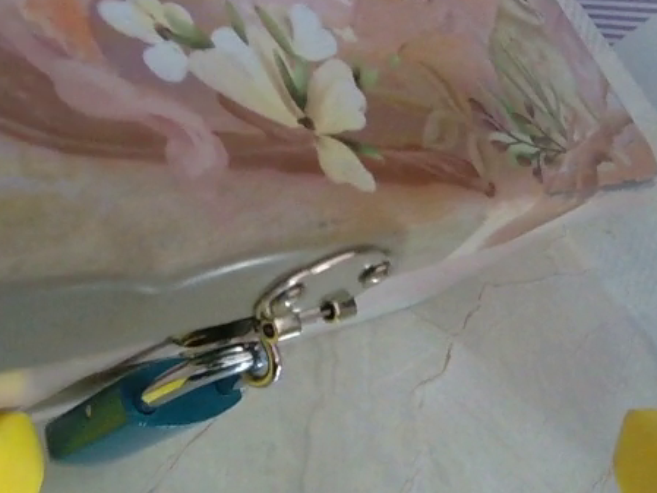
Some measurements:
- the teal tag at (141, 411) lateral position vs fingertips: Left: 0.03 metres
